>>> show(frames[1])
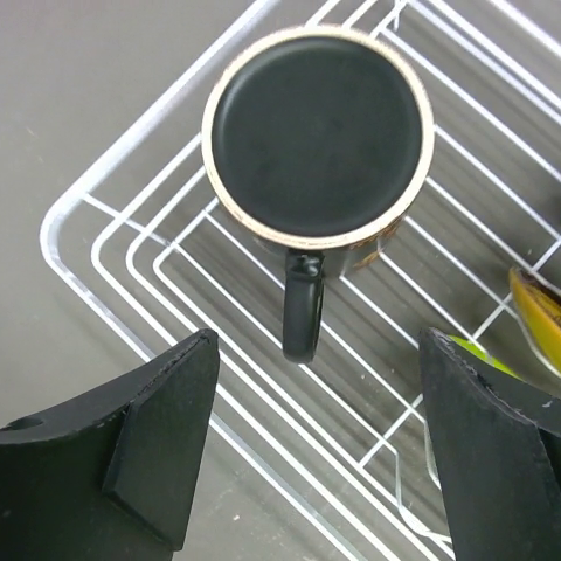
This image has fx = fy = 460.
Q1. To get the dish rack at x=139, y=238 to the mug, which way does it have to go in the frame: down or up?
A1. up

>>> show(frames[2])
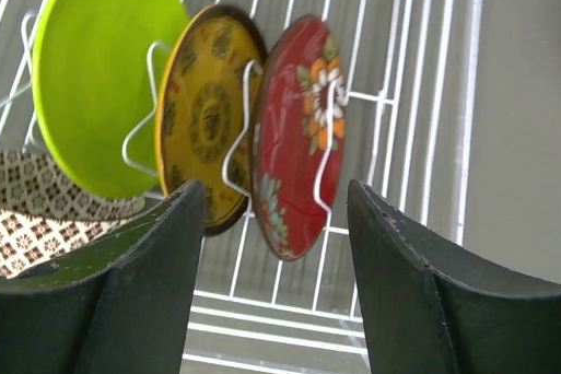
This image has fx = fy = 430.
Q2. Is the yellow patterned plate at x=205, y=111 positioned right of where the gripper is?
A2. No

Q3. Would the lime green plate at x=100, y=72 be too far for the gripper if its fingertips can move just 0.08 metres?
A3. Yes

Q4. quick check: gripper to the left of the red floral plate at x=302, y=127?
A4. Yes

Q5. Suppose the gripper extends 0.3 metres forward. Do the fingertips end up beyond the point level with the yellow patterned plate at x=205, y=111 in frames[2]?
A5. Yes

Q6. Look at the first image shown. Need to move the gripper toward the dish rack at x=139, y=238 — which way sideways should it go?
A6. left

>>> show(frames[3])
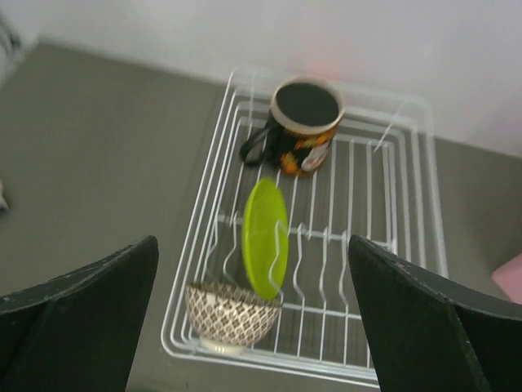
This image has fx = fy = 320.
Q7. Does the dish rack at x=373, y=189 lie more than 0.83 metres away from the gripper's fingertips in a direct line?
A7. No

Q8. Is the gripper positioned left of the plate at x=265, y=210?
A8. Yes

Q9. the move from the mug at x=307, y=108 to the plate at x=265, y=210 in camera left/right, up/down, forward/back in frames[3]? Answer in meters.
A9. left: 0.06, down: 0.14 and back: 0.04

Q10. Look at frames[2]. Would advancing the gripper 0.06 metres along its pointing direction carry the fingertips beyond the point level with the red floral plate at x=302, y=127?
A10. No

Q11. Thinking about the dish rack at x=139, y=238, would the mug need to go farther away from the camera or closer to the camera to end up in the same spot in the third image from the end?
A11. farther

